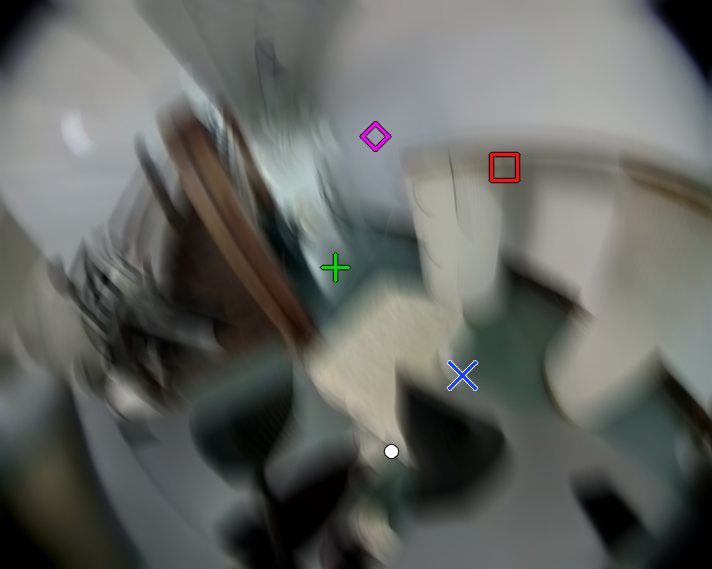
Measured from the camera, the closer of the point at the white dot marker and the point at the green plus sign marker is the point at the white dot marker.
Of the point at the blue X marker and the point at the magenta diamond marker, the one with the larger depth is the point at the magenta diamond marker.
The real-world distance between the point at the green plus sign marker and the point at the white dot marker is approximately 148.8cm.
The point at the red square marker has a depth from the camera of 46.2cm.
